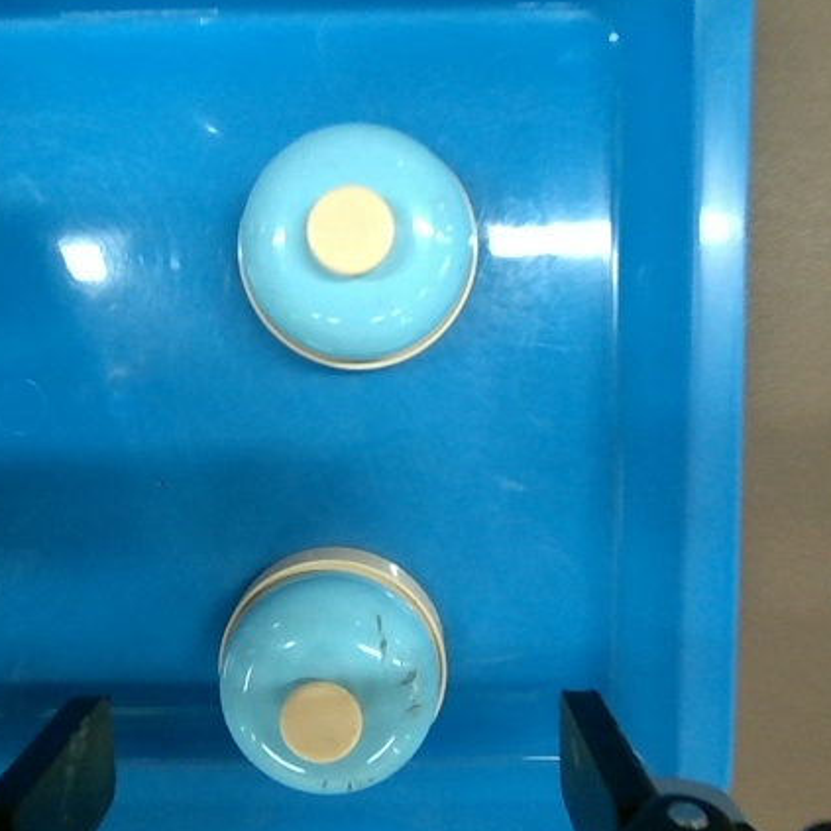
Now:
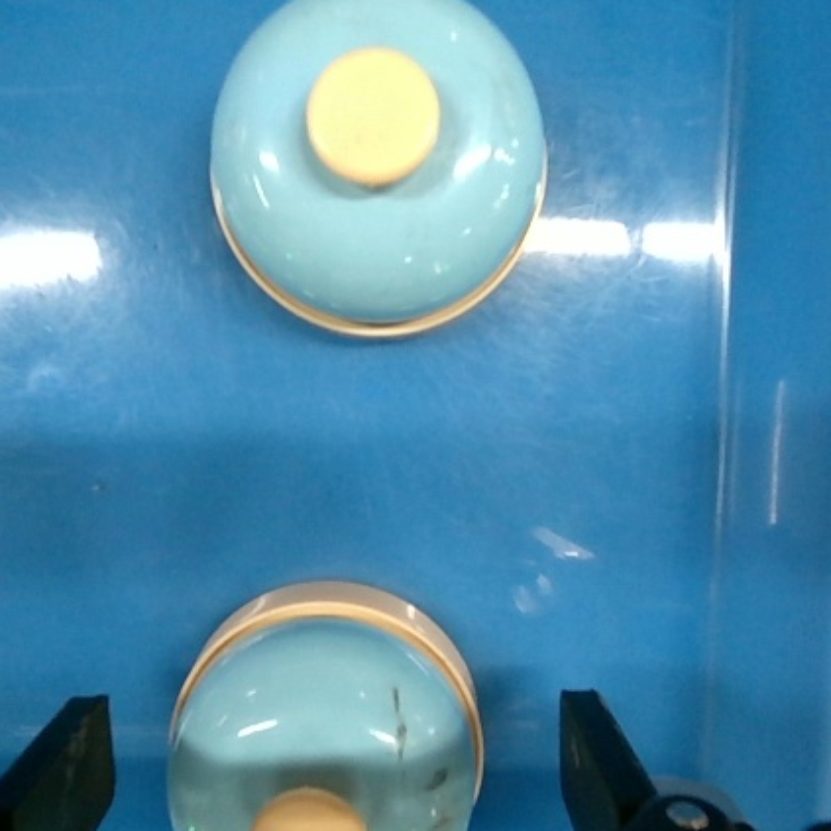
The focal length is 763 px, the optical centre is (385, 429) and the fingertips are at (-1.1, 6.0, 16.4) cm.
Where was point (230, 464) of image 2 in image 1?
[256, 464]
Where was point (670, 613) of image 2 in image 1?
[582, 565]
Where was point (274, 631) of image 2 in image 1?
[290, 582]
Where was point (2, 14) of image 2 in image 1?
[80, 141]
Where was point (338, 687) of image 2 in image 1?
[338, 618]
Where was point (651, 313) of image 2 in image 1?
[561, 344]
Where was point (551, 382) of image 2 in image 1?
[490, 396]
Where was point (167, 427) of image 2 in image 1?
[209, 437]
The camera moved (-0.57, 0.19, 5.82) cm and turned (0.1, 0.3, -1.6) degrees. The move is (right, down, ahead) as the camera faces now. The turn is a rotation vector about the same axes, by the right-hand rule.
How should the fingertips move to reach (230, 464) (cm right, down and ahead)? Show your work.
Same point in image 1: (256, 464)
Lens distortion: small
Corrected for the turn = (256, 464) rotated by (-0.1, -0.3, 1.6) degrees = (251, 462)
Shift in x = 251 - 230 = 21 px
Pixels from centre = 251 - 385 = -134 px
Depth = (focal length · move right - pixels from centre · move ahead) / shift = (763 · (-0.57) - (-134) · 5.82) / 21 = (-434.91 - (-779.88)) / 21 = 344.97 / 21 = 16.4 cm
Right of the camera = (x - centre x) · depth / focal length = (230 - 385) · 16.4 / 763 = -3.3 cm
Down from the camera = (y - centre y) · depth / focal length = (464 - 429) · 16.4 / 763 = 0.8 cm
From the fingertips = (right, down, depth) - fingertips = (-3.3, 0.8, 16.4) - (-1.1, 6.0, 16.4) = (-2.2, -5.2, 0.0) cm
If I closed now, would that point be between the fingertips? no
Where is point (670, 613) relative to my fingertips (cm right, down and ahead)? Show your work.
Same point in image 1: (582, 565)
Lens distortion: small
Corrected for the turn = (582, 565) rotated by (-0.1, -0.3, 1.6) degrees = (574, 572)
Shift in x = 574 - 670 = -96 px
Pixels from centre = 574 - 385 = 189 px
Depth = (focal length · move right - pixels from centre · move ahead) / shift = (763 · (-0.57) - 189 · 5.82) / (-96) = (-434.91 - 1099.98) / (-96) = -1534.89 / (-96) = 16.0 cm
Right of the camera = (x - centre x) · depth / focal length = (670 - 385) · 16.0 / 763 = 6.0 cm
Down from the camera = (y - centre y) · depth / focal length = (613 - 429) · 16.0 / 763 = 3.9 cm
From the fingertips = (right, down, depth) - fingertips = (6.0, 3.9, 16.0) - (-1.1, 6.0, 16.4) = (7.1, -2.1, -0.4) cm
If I closed now, would that point be between the fingertips? no
